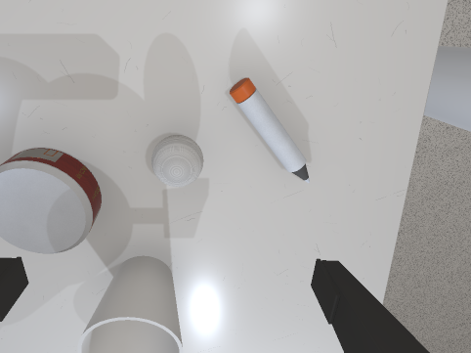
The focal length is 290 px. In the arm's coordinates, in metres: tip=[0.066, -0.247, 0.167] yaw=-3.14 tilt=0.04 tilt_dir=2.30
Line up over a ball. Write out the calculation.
Ball: at (177, 160)
Going straight down, the gripper lands at: (178, 159)
Error right in the picture ≈ -0.001 m
Error up in the picture ≈ -0.001 m
Picture right, in the arm's axes = (cos(yaw), sin(yaw)) = (cos(-3.14), sin(-3.14)) = (-1.000, -0.002)
Picture up, in the arm's axes = (-sin(yaw), cos(yaw)) = (0.002, -1.000)
Move = error right × picture right + error up × picture up = -0.001 × (-1.000, -0.002) + (-0.001) × (0.002, -1.000) = (0.001, 0.001) m
New position = tip + move = (0.066, -0.247) + (0.001, 0.001) = (0.067, -0.246) m
Distance to move = √(0.001² + 0.001²) = 0.001 m
Lined up to begin with (within 0.02 m)? 0.001 < 0.02, so yes
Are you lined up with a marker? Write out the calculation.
Marker: at (269, 127)
Going straight down, the gripper lands at: (178, 159)
Error right in the picture ≈ 0.066 m
Error up in the picture ≈ 0.017 m
Picture right, in the arm's axes = (cos(yaw), sin(yaw)) = (cos(-3.14), sin(-3.14)) = (-1.000, -0.002)
Picture up, in the arm's axes = (-sin(yaw), cos(yaw)) = (0.002, -1.000)
Move = error right × picture right + error up × picture up = 0.066 × (-1.000, -0.002) + 0.017 × (0.002, -1.000) = (-0.066, -0.017) m
New position = tip + move = (0.066, -0.247) + (-0.066, -0.017) = (0.000, -0.264) m
Distance to move = √((-0.066)² + (-0.017)²) = 0.068 m
Lined up (within 0.02 m)? 0.068 ≥ 0.02, so no
